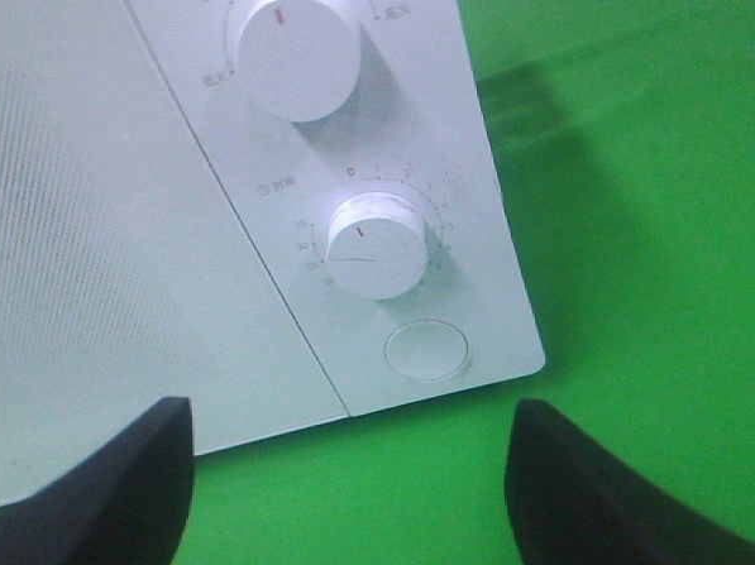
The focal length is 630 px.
The gripper must shift which way to line up with the round button at column 428, row 350, left or right? Tell me briefly.
=> Right for the round button at column 428, row 350.
What vertical jog, in the gripper's own frame, puts the fingertips in line with the top knob at column 295, row 49 (cm)? Answer in a sentence.
=> Offset is 6.9 cm up.
Project the fingertip-to-round button at column 428, row 350 vector onto the approach axis: how long is it (cm)? Tell me briefly.
=> Around 13.5 cm to go.
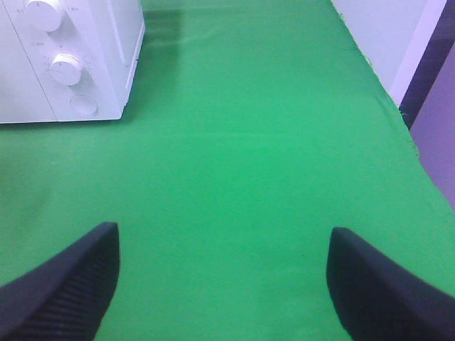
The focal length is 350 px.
The gripper must shift which way to line up with the round button at column 43, row 13, left or right? Tell me briefly.
=> Left for the round button at column 43, row 13.
What vertical jog, in the gripper's own frame, puts the fingertips in line with the round button at column 43, row 13 (cm)? Answer in a sentence.
=> Offset is 7.9 cm up.
Project the fingertip-to-round button at column 43, row 13 vector onto the approach axis: how long is it (cm)? Tell me briefly.
=> Around 32.5 cm to go.
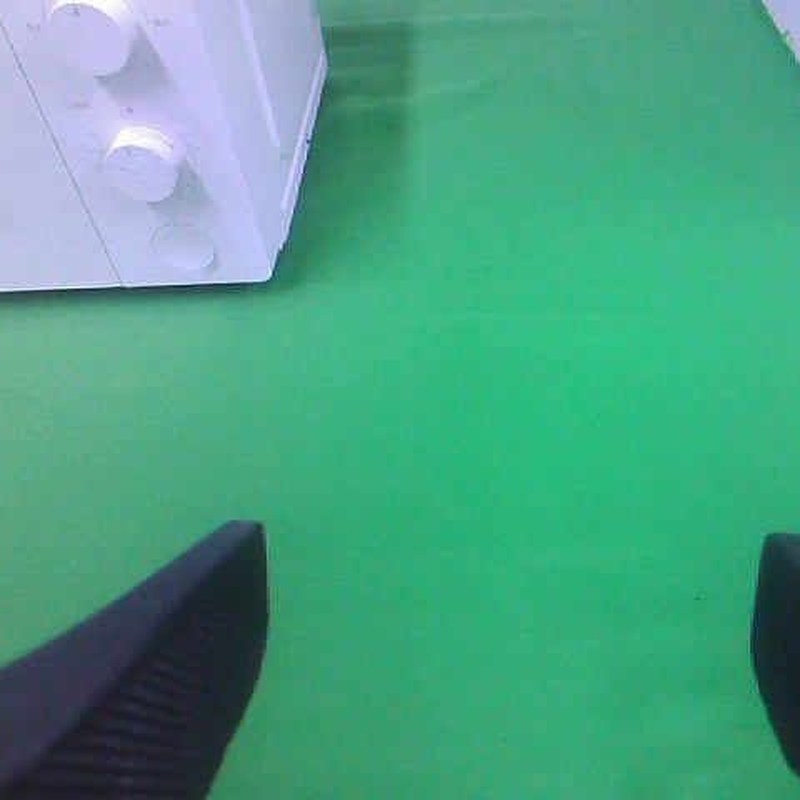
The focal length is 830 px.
The gripper must shift which way to line up with the round button at column 92, row 34, left or right? Tell me briefly.
=> Left for the round button at column 92, row 34.
What vertical jog, in the gripper's own frame, puts the fingertips in line with the round button at column 92, row 34 (cm)? Answer in a sentence.
=> Offset is 7.8 cm up.
Project the fingertip-to-round button at column 92, row 34 vector onto the approach axis: how long is it (cm)? Tell me briefly.
=> Around 32.5 cm to go.
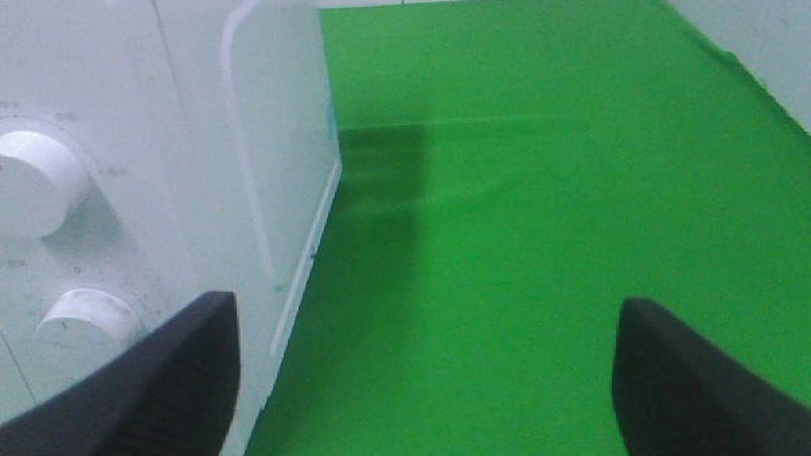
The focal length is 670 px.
The gripper must shift which way to line up with the round button at column 43, row 178, left or right? Tell me briefly.
=> Left for the round button at column 43, row 178.
Project the fingertip-to-round button at column 43, row 178 vector onto the approach axis: how long is it (cm)? Tell me briefly.
=> Around 12.1 cm to go.
